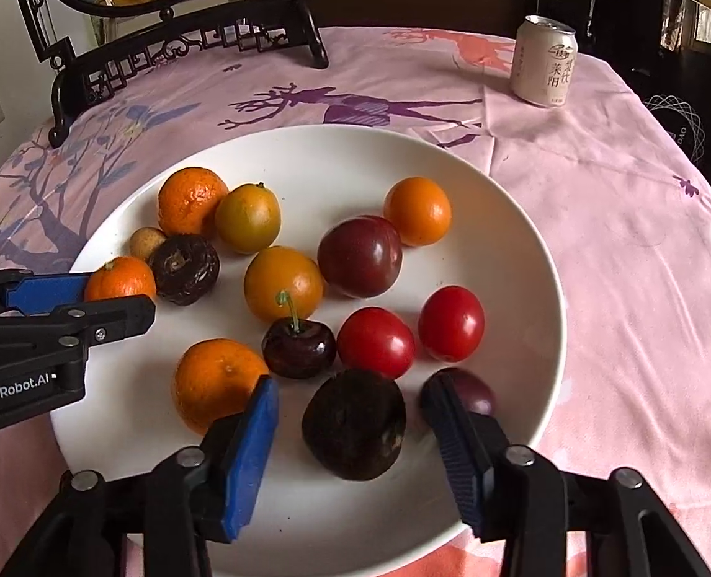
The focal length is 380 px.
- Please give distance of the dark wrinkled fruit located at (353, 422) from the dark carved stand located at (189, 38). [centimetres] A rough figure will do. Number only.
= 52
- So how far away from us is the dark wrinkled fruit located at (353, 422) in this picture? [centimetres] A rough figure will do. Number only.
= 11
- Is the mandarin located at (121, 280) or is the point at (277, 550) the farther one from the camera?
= mandarin located at (121, 280)
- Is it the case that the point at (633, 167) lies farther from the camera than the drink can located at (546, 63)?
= no
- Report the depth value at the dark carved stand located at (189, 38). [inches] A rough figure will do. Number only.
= 16
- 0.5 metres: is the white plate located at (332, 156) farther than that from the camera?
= no
